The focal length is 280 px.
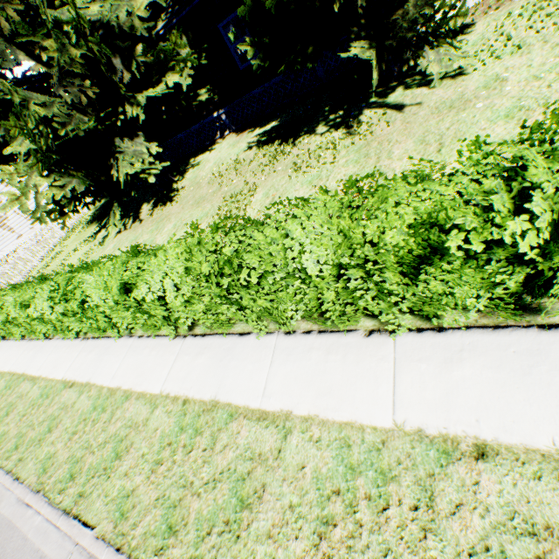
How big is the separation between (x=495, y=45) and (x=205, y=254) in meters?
8.74

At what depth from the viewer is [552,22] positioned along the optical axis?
6.25m

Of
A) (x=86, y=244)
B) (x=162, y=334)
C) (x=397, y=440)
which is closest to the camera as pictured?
(x=397, y=440)

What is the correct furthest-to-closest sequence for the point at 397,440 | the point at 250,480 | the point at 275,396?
1. the point at 275,396
2. the point at 250,480
3. the point at 397,440

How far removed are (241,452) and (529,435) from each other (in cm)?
306

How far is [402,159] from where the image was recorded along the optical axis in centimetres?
589

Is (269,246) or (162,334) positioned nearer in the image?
(269,246)

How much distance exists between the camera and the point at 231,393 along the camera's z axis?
428cm

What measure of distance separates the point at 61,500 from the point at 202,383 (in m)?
3.01

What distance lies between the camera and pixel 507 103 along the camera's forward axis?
17.5 ft

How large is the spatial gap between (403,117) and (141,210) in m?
11.9

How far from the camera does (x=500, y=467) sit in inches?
94.8

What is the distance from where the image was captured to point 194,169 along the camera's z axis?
44.0 feet

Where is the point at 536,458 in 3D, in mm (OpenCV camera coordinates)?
(2155, 1497, 2342)

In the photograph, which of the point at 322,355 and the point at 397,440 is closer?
the point at 397,440

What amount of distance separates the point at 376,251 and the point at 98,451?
5.73 meters

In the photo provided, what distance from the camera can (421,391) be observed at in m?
3.05

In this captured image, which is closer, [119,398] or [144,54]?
[119,398]

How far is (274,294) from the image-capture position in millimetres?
3744

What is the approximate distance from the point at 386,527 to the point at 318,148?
8.20 meters

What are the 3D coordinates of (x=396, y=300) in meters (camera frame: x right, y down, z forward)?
(1.31, 0.23, 3.14)

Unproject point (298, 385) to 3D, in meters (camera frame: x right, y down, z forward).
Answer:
(0.26, 1.45, 3.81)

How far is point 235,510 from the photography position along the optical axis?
10.6 ft
